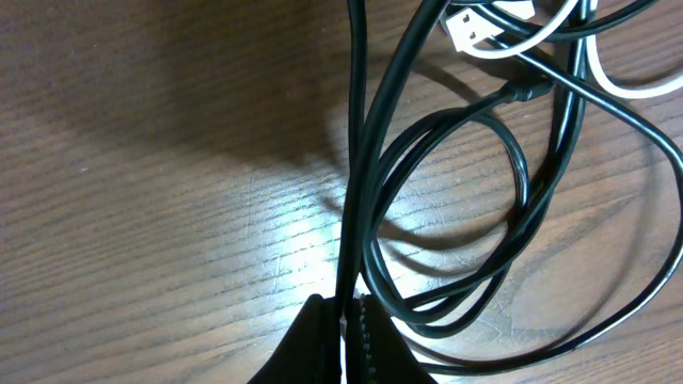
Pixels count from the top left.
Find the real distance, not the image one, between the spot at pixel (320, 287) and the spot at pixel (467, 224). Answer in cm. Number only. 7.1
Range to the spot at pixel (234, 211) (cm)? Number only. 13.8
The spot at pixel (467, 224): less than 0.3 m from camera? yes
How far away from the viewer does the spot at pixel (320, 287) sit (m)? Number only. 0.154
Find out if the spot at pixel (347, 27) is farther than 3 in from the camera yes
